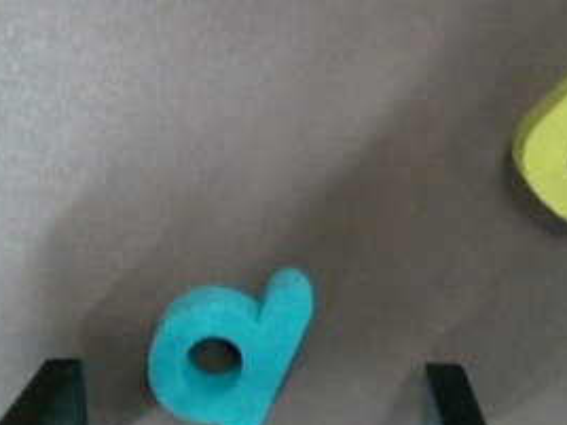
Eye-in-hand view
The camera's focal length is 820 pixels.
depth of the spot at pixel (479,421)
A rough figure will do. Roughly 135 millimetres from the viewpoint.
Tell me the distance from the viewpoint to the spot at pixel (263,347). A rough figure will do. The camera is 152 millimetres from the spot at pixel (263,347).
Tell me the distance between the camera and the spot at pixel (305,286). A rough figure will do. It's roughly 152 millimetres from the lens.
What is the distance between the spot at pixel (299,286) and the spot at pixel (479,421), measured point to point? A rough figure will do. Roughly 38 millimetres in a straight line.
